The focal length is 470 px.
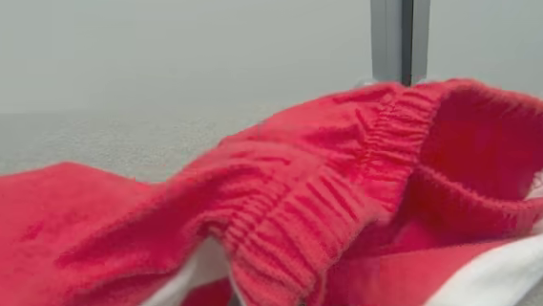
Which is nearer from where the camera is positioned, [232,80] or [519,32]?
[519,32]

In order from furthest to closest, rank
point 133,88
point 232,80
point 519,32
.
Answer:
point 133,88 > point 232,80 > point 519,32

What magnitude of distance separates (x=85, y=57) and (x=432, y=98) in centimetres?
73.8

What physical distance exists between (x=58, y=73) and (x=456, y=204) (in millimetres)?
802

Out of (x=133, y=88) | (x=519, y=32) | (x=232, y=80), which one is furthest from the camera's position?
(x=133, y=88)

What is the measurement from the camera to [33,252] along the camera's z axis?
0.157 metres

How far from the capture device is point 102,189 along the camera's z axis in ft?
0.587

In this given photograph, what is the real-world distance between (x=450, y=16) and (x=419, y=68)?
6.8cm

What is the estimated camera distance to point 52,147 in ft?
1.104

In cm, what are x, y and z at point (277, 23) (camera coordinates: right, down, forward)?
(0.6, -16.2, 65.9)

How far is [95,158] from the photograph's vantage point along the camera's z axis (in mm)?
305

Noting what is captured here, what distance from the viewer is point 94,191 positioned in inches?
7.02

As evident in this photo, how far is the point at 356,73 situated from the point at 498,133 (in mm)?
510

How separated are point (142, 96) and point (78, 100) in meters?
0.138

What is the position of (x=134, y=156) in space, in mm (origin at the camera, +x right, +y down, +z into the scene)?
(-85, 2, 295)

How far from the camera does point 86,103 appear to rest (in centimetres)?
83.8

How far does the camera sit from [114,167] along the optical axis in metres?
0.284

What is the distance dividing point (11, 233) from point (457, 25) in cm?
54.9

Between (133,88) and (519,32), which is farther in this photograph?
(133,88)

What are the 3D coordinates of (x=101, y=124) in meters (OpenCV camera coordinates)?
(-0.129, -0.020, 0.364)

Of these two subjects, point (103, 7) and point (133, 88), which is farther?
point (133, 88)

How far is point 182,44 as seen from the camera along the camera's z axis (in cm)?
72.0

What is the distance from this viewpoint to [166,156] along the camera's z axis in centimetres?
28.6
